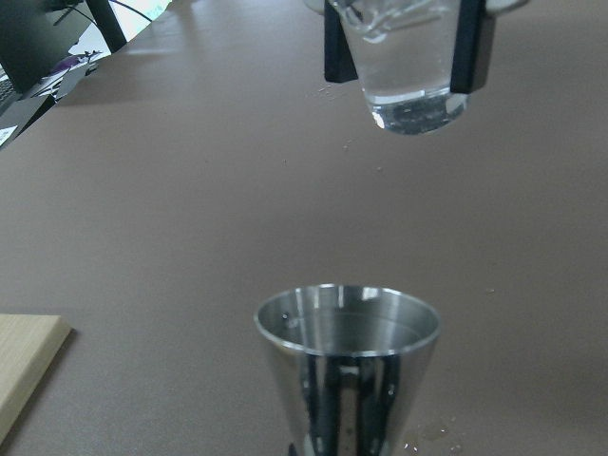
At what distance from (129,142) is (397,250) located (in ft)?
1.326

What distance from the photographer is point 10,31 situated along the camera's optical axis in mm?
701

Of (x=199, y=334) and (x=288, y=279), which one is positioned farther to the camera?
(x=288, y=279)

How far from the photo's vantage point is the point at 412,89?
15.3 centimetres

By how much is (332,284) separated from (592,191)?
0.224m

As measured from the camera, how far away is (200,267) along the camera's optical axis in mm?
375

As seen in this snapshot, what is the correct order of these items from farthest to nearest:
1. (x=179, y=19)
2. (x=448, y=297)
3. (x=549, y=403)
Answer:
(x=179, y=19) > (x=448, y=297) > (x=549, y=403)

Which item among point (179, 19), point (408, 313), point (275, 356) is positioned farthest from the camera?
point (179, 19)

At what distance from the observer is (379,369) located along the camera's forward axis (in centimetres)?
9.3

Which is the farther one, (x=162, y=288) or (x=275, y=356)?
(x=162, y=288)

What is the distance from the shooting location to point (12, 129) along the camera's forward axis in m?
0.782

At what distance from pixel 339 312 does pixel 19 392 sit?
27.8cm

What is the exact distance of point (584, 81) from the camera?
48.2 cm

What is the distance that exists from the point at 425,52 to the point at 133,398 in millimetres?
272

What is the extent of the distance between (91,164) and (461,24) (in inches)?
20.51

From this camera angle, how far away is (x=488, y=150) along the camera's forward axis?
16.57 inches

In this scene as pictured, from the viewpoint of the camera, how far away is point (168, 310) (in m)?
0.345

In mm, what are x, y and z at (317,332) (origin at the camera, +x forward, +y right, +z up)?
(130, 4, -30)

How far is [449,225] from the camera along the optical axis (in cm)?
35.7

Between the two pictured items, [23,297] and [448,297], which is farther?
[23,297]

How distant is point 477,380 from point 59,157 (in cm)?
56.8

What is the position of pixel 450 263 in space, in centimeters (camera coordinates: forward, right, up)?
(32.7, 10.8, -2.5)

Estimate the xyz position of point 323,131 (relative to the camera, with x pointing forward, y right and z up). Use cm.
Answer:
(50.5, 2.2, 11.3)
